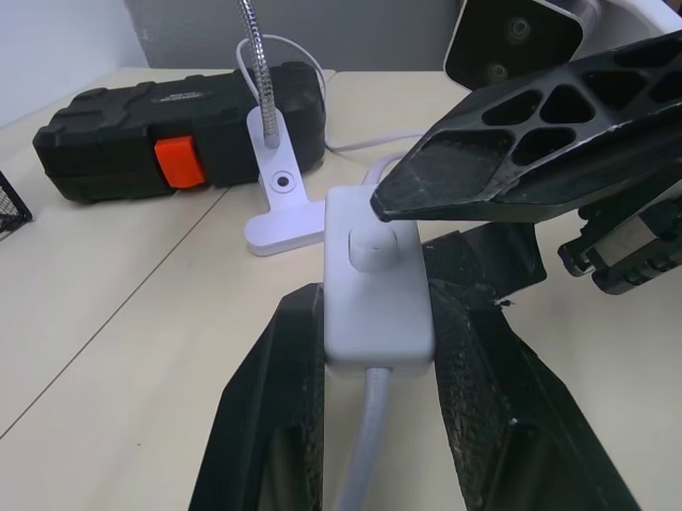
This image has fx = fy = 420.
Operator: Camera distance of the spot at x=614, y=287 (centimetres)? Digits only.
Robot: 12.3
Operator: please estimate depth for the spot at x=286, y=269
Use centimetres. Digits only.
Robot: 30.3
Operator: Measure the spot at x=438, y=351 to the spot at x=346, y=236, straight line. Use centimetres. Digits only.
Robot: 3.3
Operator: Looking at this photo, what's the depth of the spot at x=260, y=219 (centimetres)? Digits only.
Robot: 31.9
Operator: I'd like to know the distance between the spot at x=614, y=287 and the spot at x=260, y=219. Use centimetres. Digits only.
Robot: 24.5
